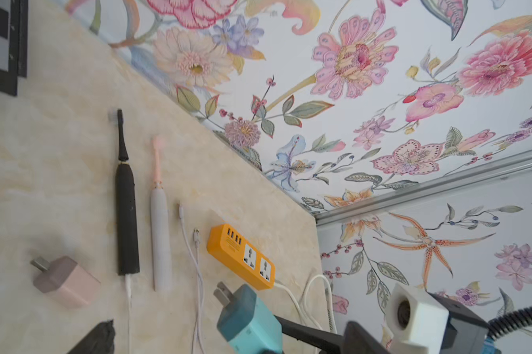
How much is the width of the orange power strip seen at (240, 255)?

5.8 centimetres

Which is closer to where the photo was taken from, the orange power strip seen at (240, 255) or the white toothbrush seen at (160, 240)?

the white toothbrush

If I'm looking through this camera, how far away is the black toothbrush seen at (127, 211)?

33.5 centimetres

